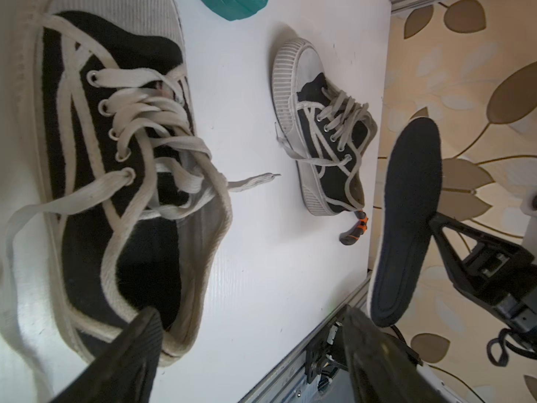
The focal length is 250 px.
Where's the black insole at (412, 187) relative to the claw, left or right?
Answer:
The black insole at (412, 187)? right.
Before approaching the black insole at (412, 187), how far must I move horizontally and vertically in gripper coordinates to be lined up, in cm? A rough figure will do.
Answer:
The in-plane displacement from the gripper axis to the black insole at (412, 187) amounts to 18cm to the right and 5cm down.
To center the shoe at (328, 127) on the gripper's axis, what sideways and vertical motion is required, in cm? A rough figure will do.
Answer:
The move is 9cm to the right and 0cm up.
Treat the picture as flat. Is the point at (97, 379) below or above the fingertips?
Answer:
In the picture, the point at (97, 379) is below the fingertips.
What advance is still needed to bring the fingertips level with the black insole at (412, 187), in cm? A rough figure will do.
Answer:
18cm in the pointing direction.
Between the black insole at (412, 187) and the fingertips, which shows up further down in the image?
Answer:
In the image, the fingertips appear further down.
